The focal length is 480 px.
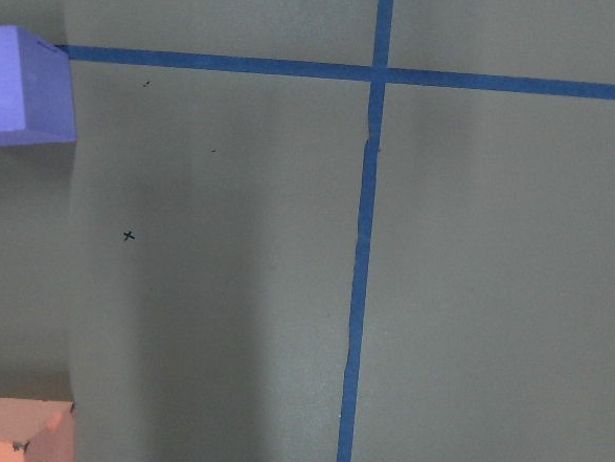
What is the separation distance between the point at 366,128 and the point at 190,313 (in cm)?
17.8

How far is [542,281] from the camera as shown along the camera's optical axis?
0.337 meters

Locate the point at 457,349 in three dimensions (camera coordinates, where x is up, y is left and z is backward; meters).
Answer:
(-0.083, -0.106, -0.341)

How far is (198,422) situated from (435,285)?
19.6cm

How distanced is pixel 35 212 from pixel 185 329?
0.440 ft

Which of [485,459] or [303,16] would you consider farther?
[485,459]

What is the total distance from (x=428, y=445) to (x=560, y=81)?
269 mm

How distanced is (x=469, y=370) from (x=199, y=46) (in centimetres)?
29.2

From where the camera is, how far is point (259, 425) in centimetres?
34.7

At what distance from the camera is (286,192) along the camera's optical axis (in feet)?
1.099

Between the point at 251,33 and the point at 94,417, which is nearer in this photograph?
the point at 251,33

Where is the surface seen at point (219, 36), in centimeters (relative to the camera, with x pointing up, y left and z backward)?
(13.2, 6.0, -32.8)

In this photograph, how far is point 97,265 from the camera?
341 millimetres

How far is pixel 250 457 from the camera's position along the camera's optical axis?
349 millimetres

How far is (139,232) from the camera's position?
0.339m

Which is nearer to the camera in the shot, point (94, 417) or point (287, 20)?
point (287, 20)

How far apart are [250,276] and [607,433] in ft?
0.910

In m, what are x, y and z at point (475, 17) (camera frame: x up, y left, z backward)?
(0.143, -0.112, -0.324)

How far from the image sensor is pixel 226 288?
34.1 cm

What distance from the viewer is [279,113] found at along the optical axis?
33.1 cm

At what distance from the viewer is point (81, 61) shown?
0.331 metres
